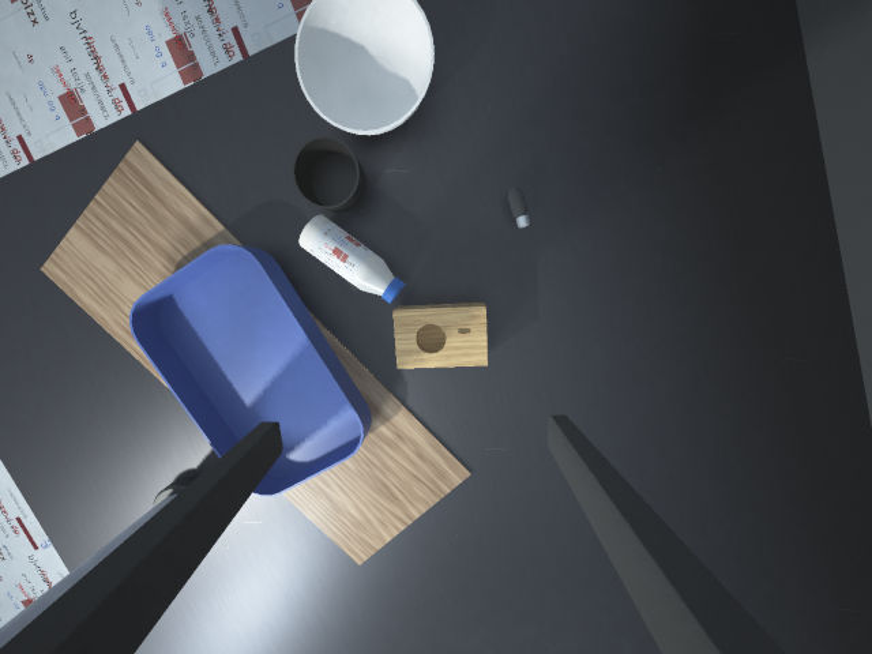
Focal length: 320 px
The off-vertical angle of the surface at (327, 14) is 24 degrees.
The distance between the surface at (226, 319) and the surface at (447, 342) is 29.4 cm.
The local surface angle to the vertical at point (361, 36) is 52 degrees.
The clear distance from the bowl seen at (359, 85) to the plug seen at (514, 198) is 13.1 cm.
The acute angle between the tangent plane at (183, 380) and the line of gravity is 0 degrees.
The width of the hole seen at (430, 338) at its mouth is 3.5 cm.
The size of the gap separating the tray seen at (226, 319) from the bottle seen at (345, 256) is 4.7 cm.
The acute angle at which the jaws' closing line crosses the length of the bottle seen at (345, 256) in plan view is 38 degrees.
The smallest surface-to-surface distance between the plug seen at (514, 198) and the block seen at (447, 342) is 9.8 cm.
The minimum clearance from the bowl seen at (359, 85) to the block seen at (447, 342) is 18.6 cm.
